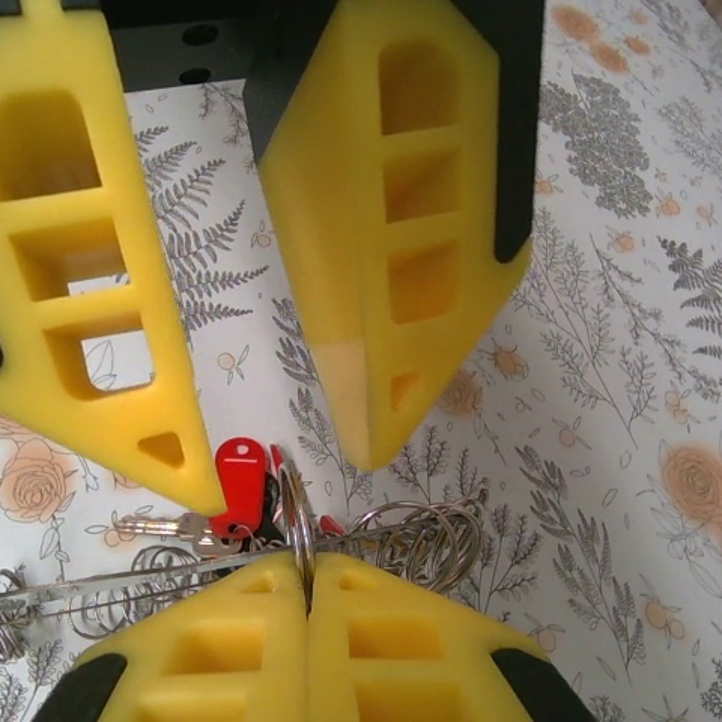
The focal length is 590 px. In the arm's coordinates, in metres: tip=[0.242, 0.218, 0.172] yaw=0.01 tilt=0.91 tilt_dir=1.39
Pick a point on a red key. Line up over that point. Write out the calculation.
Red key: pixel (239, 480)
Going straight down, the gripper lands at: (210, 619)
Error right in the picture ~ 0.008 m
Error up in the picture ~ 0.051 m
Picture right, in the arm's axes = (cos(yaw), sin(yaw)) = (cos(0.01), sin(0.01)) = (1.000, 0.010)
Picture up, in the arm's axes = (-sin(yaw), cos(yaw)) = (-0.010, 1.000)
Move = error right * picture right + error up * picture up = 0.008 * (1.000, 0.010) + 0.051 * (-0.010, 1.000) = (0.007, 0.051) m
Target = tip + move = (0.242, 0.218) + (0.007, 0.051) = (0.249, 0.269) m
Length of the move = sqrt(0.007**2 + 0.051**2) = 0.051 m
Lined up before moving (within 0.02 m)? 0.051 >= 0.02, so no
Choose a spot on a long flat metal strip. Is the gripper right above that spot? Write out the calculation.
Long flat metal strip: pixel (100, 582)
Going straight down, the gripper lands at: (210, 619)
Error right in the picture ~ -0.044 m
Error up in the picture ~ 0.013 m
Picture right, in the arm's axes = (cos(yaw), sin(yaw)) = (cos(0.01), sin(0.01)) = (1.000, 0.010)
Picture up, in the arm's axes = (-sin(yaw), cos(yaw)) = (-0.010, 1.000)
Move = error right * picture right + error up * picture up = -0.044 * (1.000, 0.010) + 0.013 * (-0.010, 1.000) = (-0.044, 0.013) m
Target = tip + move = (0.242, 0.218) + (-0.044, 0.013) = (0.198, 0.231) m
Length of the move = sqrt((-0.044)**2 + 0.013**2) = 0.046 m
Lined up (within 0.02 m)? 0.046 >= 0.02, so no
